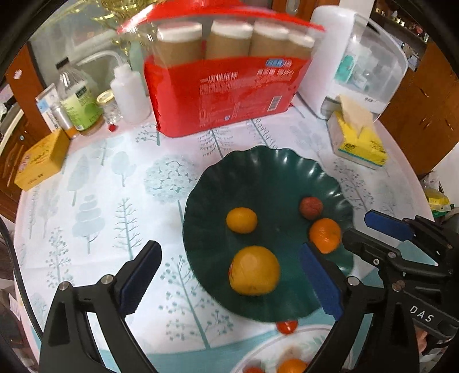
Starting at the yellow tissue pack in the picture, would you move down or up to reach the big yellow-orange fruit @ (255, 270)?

Down

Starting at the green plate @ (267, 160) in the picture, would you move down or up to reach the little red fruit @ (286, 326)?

Down

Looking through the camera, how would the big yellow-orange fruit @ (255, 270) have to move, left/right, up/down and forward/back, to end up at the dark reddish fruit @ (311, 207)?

0.084 m to the right; 0.056 m up; 0.059 m forward

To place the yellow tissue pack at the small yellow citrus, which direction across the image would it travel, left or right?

Left

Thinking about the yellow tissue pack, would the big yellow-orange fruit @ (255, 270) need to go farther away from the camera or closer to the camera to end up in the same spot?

Farther

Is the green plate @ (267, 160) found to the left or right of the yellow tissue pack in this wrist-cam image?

Left

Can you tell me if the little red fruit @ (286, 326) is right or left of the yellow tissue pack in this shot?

Left

